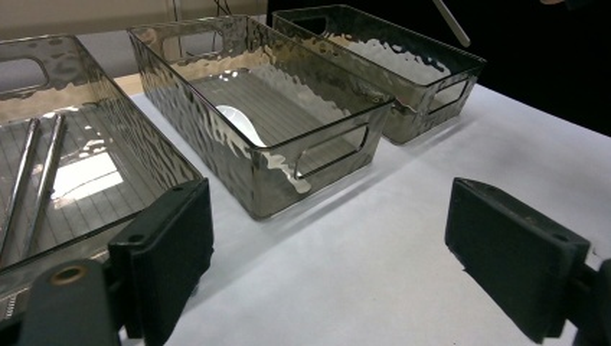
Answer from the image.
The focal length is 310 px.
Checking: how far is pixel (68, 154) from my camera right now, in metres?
Its depth is about 0.286 metres.
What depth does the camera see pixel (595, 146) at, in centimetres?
It's 42.1 centimetres away.
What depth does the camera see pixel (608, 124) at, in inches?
I'd estimate 21.9 inches.
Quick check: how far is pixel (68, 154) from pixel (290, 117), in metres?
~0.226 metres
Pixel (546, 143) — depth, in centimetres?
Close to 41.1 centimetres.
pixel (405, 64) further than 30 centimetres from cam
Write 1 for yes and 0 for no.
1
